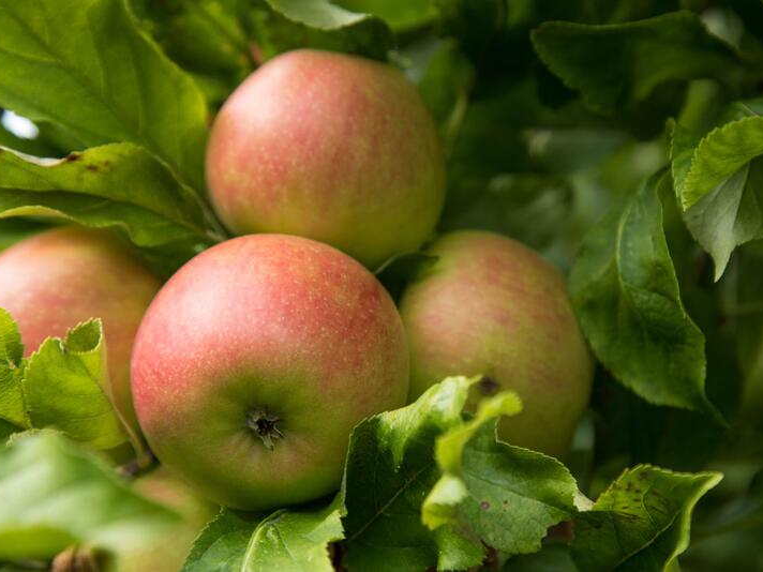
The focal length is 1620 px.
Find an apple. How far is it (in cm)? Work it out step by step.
Pixel: (265, 367)
Edges: (170, 470), (359, 265)
Apparent size = sqrt((359 - 170)^2 + (470 - 265)^2) = 279 px
True size ≈ 7.5 cm
Distance = focal length * true size / apparent size = 1620 * 7.5 / 279 = 43.5 cm
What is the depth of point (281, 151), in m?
0.472
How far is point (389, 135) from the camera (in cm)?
48.3
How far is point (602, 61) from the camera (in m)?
0.495
